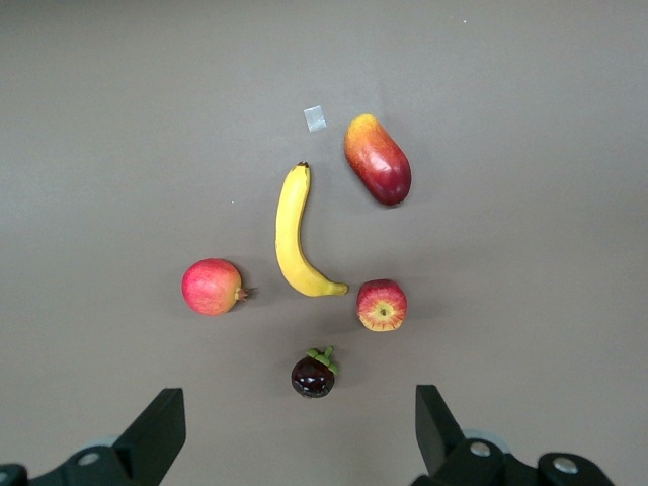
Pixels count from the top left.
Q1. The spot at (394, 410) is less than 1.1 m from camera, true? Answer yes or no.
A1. Yes.

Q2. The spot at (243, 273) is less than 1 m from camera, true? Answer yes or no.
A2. Yes.

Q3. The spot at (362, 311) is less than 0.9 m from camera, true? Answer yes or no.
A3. Yes.

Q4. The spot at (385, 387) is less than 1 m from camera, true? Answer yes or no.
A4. Yes.

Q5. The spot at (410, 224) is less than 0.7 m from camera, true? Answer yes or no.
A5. Yes.

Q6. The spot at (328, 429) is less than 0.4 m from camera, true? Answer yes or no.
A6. No.

